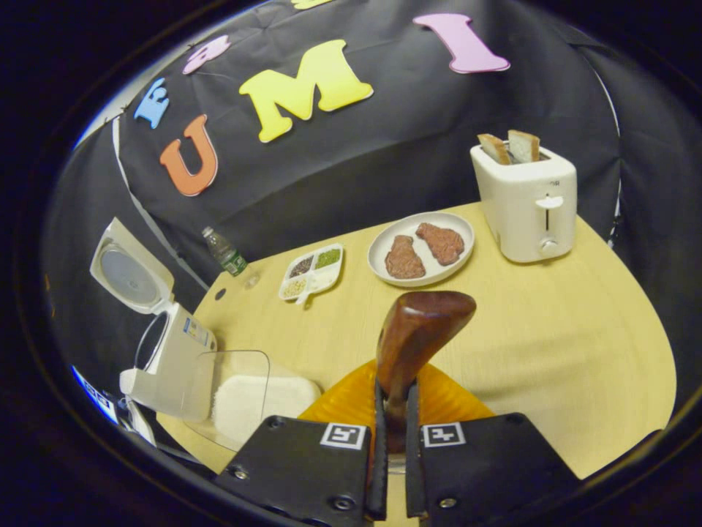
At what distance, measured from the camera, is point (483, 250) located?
344 mm

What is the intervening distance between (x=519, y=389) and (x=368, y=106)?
0.685 metres

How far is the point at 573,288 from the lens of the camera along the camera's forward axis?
0.667 feet

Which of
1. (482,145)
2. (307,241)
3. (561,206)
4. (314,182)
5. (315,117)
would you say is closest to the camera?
(561,206)

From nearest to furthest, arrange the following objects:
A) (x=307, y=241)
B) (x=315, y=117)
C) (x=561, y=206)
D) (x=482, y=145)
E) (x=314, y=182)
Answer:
(x=561, y=206) → (x=482, y=145) → (x=315, y=117) → (x=314, y=182) → (x=307, y=241)

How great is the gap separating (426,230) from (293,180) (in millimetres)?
426

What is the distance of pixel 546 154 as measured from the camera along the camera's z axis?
204mm

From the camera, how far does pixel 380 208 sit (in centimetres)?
63.2

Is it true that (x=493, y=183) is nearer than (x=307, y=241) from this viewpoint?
Yes

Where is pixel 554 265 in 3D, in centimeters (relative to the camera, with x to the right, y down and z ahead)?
(29.3, 0.1, 24.6)

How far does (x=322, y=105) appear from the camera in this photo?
1.590 ft

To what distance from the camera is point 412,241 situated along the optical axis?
0.443 meters

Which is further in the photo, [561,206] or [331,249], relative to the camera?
[331,249]

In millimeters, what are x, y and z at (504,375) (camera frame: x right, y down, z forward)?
(159, 138, 185)

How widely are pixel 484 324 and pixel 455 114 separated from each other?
539 millimetres

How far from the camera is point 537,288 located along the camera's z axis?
23.9 centimetres

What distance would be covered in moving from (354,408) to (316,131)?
659 millimetres

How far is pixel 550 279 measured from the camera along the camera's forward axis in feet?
0.773

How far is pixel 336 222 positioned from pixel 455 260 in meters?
0.424

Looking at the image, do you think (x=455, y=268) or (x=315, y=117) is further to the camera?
(x=315, y=117)

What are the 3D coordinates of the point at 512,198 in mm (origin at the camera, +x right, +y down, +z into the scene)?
(189, -91, 221)

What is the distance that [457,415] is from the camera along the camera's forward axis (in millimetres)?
72

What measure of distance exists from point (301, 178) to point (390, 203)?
0.267 m
